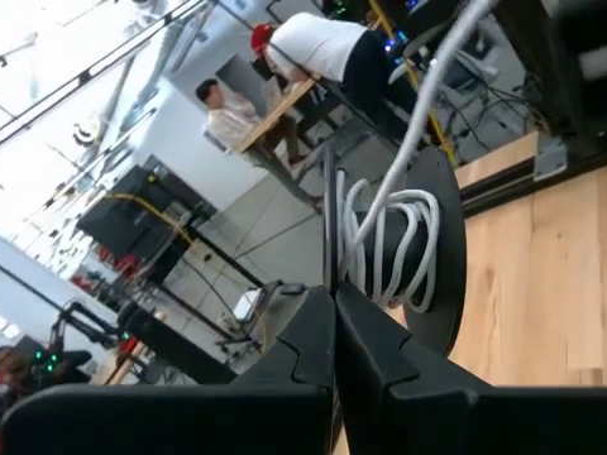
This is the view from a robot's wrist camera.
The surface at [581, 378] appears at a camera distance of 417 millimeters.
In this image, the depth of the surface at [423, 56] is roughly 1039 millimeters.
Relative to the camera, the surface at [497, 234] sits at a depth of 661 millimeters.
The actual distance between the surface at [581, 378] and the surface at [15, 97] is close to 4022 millimeters.
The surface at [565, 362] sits 439 millimeters from the camera.
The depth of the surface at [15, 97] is 3242 millimeters.
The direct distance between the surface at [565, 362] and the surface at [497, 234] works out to 261 millimeters.
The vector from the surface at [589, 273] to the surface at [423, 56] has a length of 738 millimeters.
